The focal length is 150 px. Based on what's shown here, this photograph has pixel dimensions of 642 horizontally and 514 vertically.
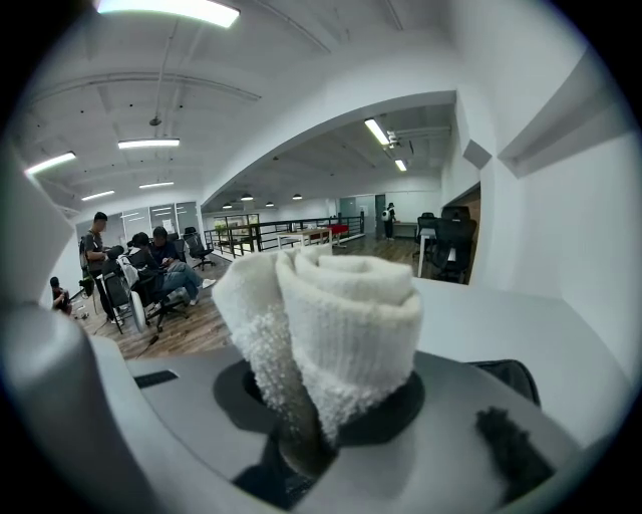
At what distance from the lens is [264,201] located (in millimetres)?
5257

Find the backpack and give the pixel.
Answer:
[508,376]

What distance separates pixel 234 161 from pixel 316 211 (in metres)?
2.91

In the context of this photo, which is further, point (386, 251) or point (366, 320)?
point (386, 251)

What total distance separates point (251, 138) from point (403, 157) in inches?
162.57

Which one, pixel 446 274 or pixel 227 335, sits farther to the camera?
pixel 446 274

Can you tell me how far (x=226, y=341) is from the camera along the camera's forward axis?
118.5 cm

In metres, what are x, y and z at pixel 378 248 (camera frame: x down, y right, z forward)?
(-0.351, 1.695, 4.478)

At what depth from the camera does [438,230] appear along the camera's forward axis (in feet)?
5.16

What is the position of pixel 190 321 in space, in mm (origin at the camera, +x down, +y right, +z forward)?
(759, -1638, 1409)

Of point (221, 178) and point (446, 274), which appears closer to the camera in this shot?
point (446, 274)

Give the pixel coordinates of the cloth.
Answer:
(337, 311)

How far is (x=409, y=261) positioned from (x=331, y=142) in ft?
13.56

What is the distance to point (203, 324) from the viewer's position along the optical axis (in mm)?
1382

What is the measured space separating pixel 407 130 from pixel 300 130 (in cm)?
234.8

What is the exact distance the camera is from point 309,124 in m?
1.49

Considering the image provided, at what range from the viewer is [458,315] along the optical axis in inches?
12.10

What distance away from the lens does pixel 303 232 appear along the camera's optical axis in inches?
124.54

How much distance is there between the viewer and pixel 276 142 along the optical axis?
6.179 ft
